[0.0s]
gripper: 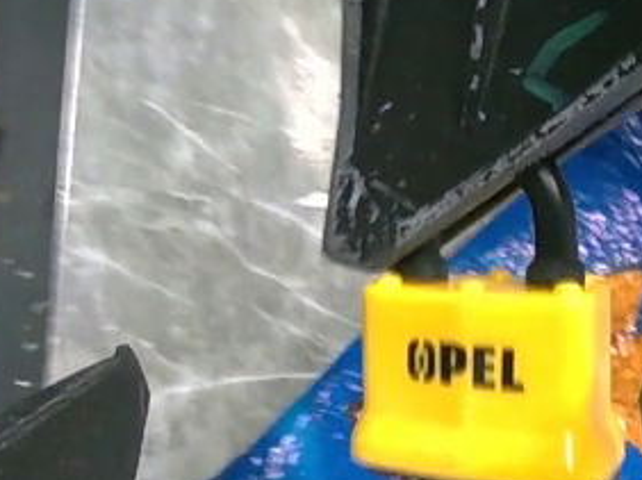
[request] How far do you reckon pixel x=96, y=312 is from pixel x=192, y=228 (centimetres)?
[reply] approx. 5.5 centimetres
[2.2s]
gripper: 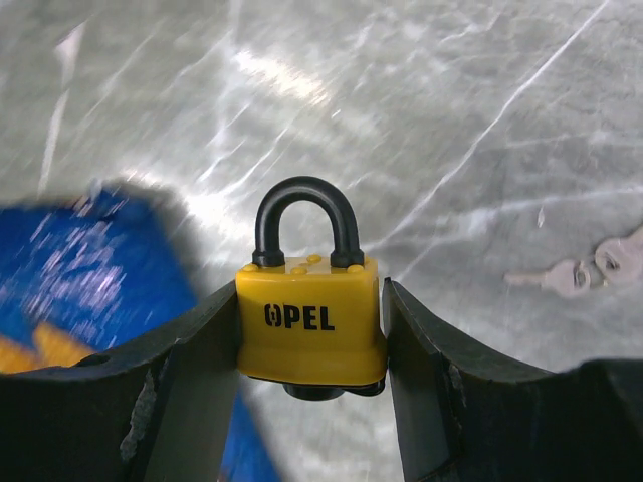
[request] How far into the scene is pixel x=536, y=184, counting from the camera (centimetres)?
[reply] approx. 19.3 centimetres
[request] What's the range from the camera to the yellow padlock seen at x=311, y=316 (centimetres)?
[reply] approx. 12.0 centimetres
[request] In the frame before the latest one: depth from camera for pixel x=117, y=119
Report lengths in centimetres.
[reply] approx. 40.9 centimetres
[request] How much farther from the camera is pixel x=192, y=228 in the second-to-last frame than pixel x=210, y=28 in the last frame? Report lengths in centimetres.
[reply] 21.3 centimetres
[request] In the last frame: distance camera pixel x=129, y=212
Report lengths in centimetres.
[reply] approx. 20.2 centimetres
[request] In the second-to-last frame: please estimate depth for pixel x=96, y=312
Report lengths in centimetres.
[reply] approx. 39.6 centimetres
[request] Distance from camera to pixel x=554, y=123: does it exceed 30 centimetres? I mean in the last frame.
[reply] no
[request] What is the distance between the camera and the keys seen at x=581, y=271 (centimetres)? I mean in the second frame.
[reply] approx. 20.1 centimetres
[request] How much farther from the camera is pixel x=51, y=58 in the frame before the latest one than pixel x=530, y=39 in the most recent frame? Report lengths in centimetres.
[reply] 23.2 centimetres
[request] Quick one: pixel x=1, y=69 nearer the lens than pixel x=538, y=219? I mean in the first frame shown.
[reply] no
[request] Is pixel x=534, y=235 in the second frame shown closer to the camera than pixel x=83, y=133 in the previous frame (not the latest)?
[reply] yes
